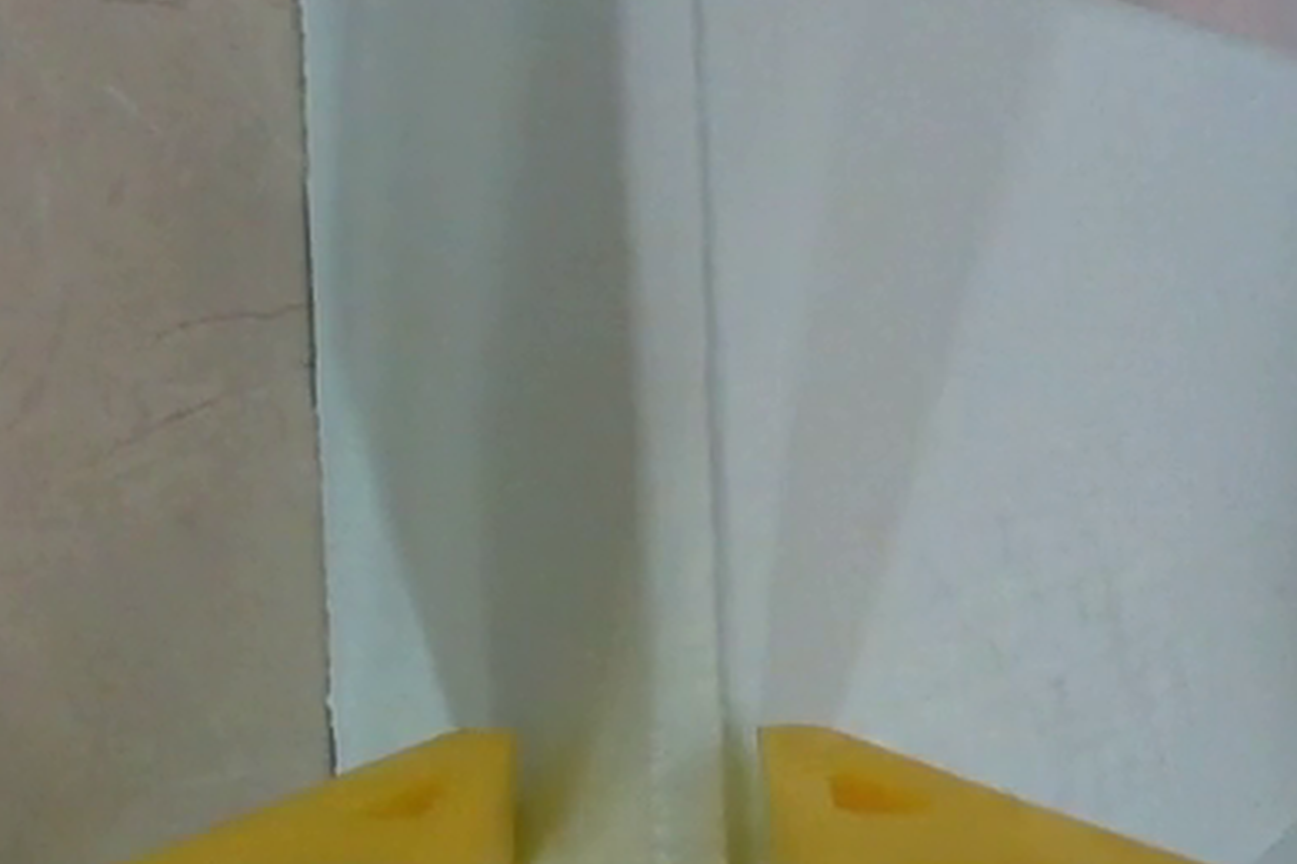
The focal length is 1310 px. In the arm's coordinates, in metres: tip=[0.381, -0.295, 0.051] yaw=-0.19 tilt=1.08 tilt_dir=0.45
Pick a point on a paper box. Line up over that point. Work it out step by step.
Paper box: at (971, 438)
Going straight down, the gripper lands at: (372, 754)
Error right in the image ≈ 0.034 m
Error up in the image ≈ 0.025 m
Image right, in the arm's axes = (cos(yaw), sin(yaw)) = (cos(-0.19), sin(-0.19)) = (0.982, -0.189)
Image up, in the arm's axes = (-sin(yaw), cos(yaw)) = (0.189, 0.982)
Move = error right × image right + error up × image up = 0.034 × (0.982, -0.189) + 0.025 × (0.189, 0.982) = (0.038, 0.018) m
New position = tip + move = (0.381, -0.295) + (0.038, 0.018) = (0.419, -0.277) m
Length of the move = √(0.038² + 0.018²) = 0.042 m
Lined up before the move (within 0.02 m)? 0.042 ≥ 0.02, so no
